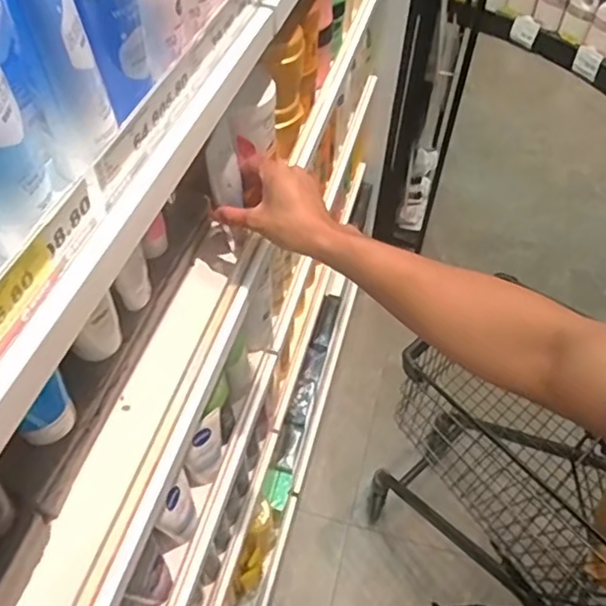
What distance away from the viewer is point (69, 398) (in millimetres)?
576

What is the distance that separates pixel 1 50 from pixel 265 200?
0.355 m

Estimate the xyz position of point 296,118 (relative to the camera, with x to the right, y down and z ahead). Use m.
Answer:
(-0.009, -0.272, 0.858)

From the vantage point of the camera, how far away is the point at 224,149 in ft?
2.174

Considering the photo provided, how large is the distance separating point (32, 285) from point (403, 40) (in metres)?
1.521

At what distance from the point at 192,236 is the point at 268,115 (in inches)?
7.01

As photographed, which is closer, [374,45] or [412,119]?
[374,45]

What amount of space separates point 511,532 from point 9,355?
1206 millimetres

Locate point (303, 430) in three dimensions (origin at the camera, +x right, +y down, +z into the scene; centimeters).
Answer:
(0.4, 34.8, 166.5)

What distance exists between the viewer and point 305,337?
1622 millimetres

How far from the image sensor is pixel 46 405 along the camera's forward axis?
0.536m

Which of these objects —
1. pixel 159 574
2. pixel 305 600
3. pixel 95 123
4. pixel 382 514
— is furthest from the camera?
pixel 382 514

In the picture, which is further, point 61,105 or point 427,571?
point 427,571

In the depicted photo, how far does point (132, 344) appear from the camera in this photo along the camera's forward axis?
66.2 cm

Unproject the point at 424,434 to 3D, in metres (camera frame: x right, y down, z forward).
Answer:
(0.284, 0.302, 1.382)

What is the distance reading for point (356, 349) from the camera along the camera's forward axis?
208.0 cm

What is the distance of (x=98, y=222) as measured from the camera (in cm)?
37.1

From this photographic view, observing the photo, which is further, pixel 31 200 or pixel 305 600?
pixel 305 600

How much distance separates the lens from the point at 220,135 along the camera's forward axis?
65.1cm

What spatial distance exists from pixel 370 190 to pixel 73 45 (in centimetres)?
181.7

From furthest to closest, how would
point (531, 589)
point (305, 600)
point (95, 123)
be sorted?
1. point (305, 600)
2. point (531, 589)
3. point (95, 123)

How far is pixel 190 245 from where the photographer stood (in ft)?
2.465

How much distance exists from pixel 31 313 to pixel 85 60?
0.143m
